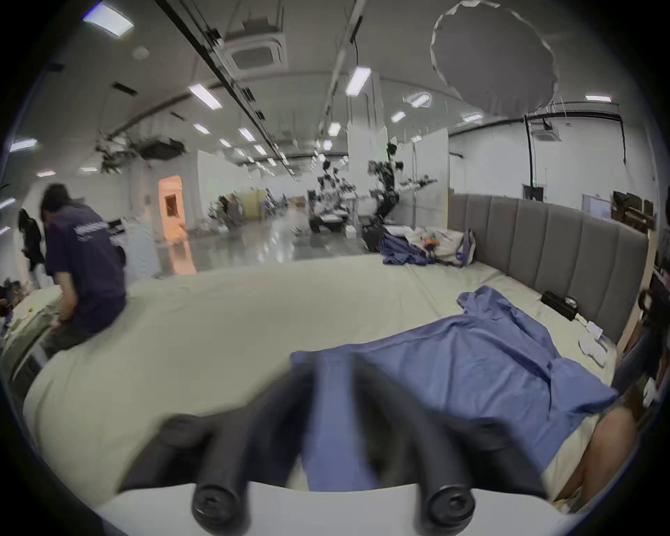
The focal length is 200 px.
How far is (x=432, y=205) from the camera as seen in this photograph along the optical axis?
9.021 feet

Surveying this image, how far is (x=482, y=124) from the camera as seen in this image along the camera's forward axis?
4510 mm

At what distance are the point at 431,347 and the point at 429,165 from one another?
308.2cm

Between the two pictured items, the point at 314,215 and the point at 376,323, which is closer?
the point at 376,323

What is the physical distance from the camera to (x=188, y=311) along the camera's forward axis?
1.794ft

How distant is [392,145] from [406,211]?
5.177 ft

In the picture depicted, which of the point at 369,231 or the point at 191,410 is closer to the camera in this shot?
the point at 191,410

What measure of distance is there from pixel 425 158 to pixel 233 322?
336.8 cm

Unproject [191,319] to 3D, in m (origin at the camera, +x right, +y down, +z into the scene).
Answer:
(-0.448, 0.157, 0.503)

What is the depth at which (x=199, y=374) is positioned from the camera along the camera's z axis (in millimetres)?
312

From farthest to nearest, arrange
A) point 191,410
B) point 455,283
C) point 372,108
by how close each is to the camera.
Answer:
point 372,108 > point 455,283 > point 191,410

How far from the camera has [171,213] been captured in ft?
16.95

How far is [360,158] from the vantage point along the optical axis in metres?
5.42

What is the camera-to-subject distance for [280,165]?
6956 millimetres

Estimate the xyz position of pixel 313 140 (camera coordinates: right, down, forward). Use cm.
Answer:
(-84.7, -502.7, 671.6)

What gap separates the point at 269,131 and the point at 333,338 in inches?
336.82

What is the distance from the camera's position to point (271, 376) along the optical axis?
331 mm

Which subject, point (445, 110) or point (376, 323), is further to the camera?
point (445, 110)

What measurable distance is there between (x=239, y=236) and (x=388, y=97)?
666.0 centimetres

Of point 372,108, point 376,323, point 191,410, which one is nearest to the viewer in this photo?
point 191,410

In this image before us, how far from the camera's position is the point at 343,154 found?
6.89m

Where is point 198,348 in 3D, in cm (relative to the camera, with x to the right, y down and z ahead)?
(-33.5, 19.4, 38.7)

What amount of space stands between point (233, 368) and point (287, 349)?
126 mm
